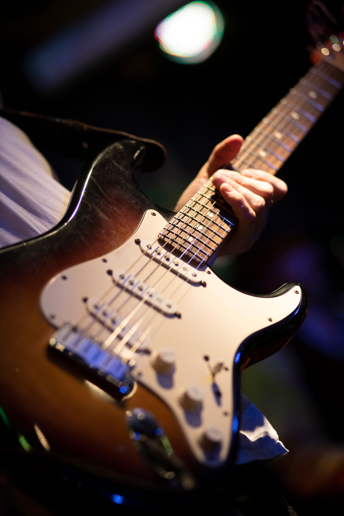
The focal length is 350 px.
how big is the guitar bridge lengthwise
No need to be exact. Use a full sentence. Answer: In real life, the guitar bridge is about 78 mm long.
